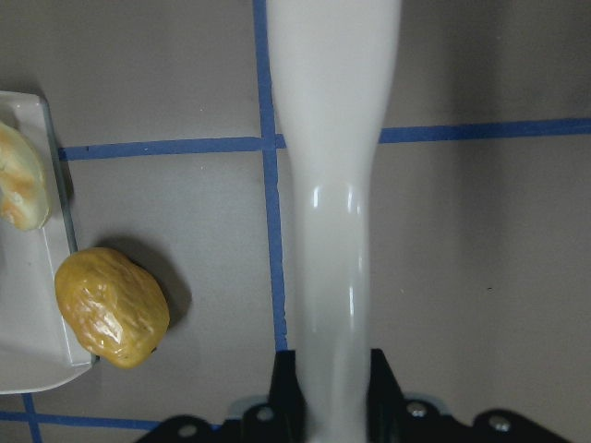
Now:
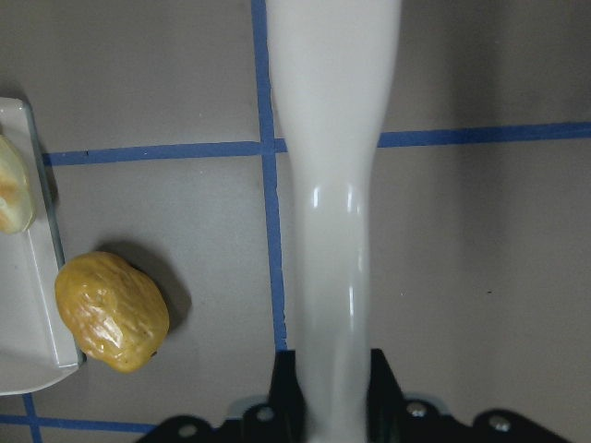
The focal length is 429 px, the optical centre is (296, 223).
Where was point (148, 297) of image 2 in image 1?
[148, 293]
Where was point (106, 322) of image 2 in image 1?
[106, 317]
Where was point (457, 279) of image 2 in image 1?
[457, 275]
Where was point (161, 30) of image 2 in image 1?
[162, 26]
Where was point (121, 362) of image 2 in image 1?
[121, 357]
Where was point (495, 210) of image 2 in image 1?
[495, 207]
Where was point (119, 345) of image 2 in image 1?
[119, 341]
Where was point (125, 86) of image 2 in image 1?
[126, 81]
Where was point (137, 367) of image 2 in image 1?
[137, 363]
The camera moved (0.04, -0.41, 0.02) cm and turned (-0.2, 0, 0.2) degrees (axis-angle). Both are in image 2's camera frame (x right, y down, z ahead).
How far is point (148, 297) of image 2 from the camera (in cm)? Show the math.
Same point in image 1: (148, 293)
Lens distortion: small
With the camera's turn undone = (148, 293) rotated by (0.2, 0, -0.2) degrees = (148, 292)
Disparity in y = 292 - 297 = -5 px, too small to triangulate
Estimated depth: about 31.3 cm
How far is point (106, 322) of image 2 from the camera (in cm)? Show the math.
Same point in image 1: (106, 317)
Lens distortion: small
With the camera's turn undone = (106, 317) rotated by (0.2, 0, -0.2) degrees = (106, 316)
Disparity in y = 316 - 322 = -6 px, too small to triangulate
Estimated depth: about 29.2 cm
